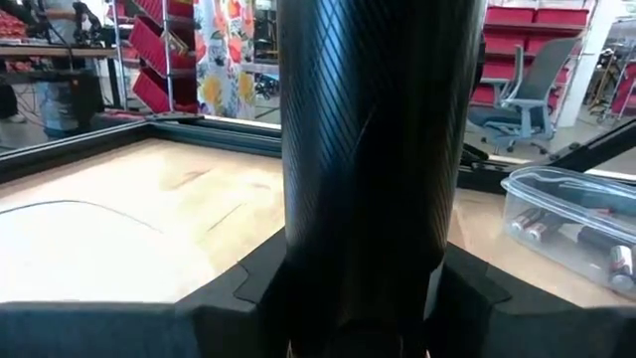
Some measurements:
Question: I need the actual distance from point x=615, y=144 to point x=243, y=204, not the on-screen one.
Answer: roughly 0.37 meters

Question: Determine whether point x=604, y=75 is located at a distance greater than 8 meters from the camera. True or false?
Answer: false

Question: I want to know how far point x=593, y=117 is from the camera.
Answer: That's 4.06 meters.

Question: In this picture, how far from the camera is point x=543, y=84?
Answer: Point x=543, y=84 sits about 2.48 meters away.

